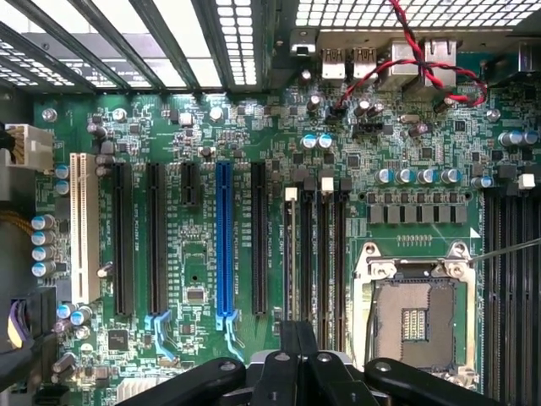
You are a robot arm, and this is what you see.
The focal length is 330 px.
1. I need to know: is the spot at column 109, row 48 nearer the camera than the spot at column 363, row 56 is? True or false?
True
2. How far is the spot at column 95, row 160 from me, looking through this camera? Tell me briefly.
Somewhere near 0.190 m.
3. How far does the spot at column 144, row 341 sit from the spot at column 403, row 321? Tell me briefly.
Roughly 0.160 m.
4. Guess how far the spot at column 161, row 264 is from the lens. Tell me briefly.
Estimated at 0.200 m.
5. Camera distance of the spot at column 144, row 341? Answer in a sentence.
It's roughly 0.203 m from the lens.
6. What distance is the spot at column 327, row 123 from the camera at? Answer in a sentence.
It's roughly 0.203 m from the lens.
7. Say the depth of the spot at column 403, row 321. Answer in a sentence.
That's 0.204 m.
